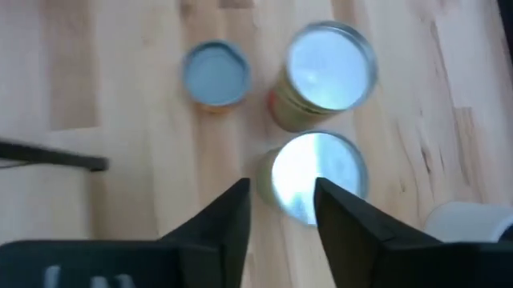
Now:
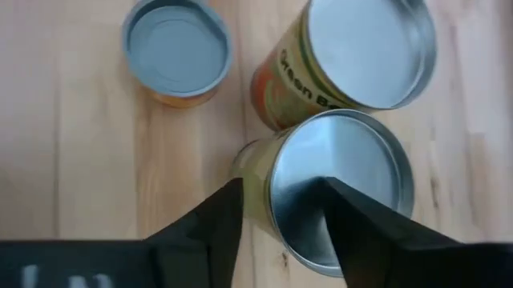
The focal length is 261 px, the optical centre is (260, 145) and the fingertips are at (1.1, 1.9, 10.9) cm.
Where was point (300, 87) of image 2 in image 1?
[293, 102]
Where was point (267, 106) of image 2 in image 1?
[277, 113]
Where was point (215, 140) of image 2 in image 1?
[246, 136]
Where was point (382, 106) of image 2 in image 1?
[343, 107]
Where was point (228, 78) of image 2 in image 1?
[250, 91]
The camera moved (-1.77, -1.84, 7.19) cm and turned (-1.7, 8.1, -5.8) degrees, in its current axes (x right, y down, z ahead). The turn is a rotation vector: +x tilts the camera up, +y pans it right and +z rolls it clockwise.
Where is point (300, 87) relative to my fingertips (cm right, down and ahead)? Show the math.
In image 1: (293, 102)
Lens distortion: small
Corrected for the turn = (293, 102) rotated by (1.7, -8.1, 5.8) degrees = (261, 96)
Parallax in x = 261 - 300 = -39 px
Pixels from centre = 261 - 260 = 1 px
Depth = (focal length · move right - pixels from centre · move ahead) / parallax = (261 · (-1.77) - 1 · 7.19) / (-39) = (-461.97 - 7.19) / (-39) = -469.16 / (-39) = 12.0 cm
Right of the camera = (x - centre x) · depth / focal length = (300 - 260) · 12.0 / 261 = 1.8 cm
Down from the camera = (y - centre y) · depth / focal length = (87 - 145) · 12.0 / 261 = -2.7 cm
From the fingertips = (right, down, depth) - fingertips = (1.8, -2.7, 12.0) - (1.1, 1.9, 10.9) = (0.7, -4.6, 1.1) cm
Between the fingers? no
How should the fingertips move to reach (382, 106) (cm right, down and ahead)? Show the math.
In image 1: (343, 107)
Lens distortion: small
Corrected for the turn = (343, 107) rotated by (1.7, -8.1, 5.8) degrees = (308, 107)
Parallax in x = 308 - 382 = -74 px
Pixels from centre = 308 - 260 = 48 px
Depth = (focal length · move right - pixels from centre · move ahead) / parallax = (261 · (-1.77) - 48 · 7.19) / (-74) = (-461.97 - 345.12) / (-74) = -807.09 / (-74) = 10.9 cm
Right of the camera = (x - centre x) · depth / focal length = (382 - 260) · 10.9 / 261 = 5.1 cm
Down from the camera = (y - centre y) · depth / focal length = (106 - 145) · 10.9 / 261 = -1.6 cm
From the fingertips = (right, down, depth) - fingertips = (5.1, -1.6, 10.9) - (1.1, 1.9, 10.9) = (4.0, -3.5, 0.0) cm
Between the fingers? no
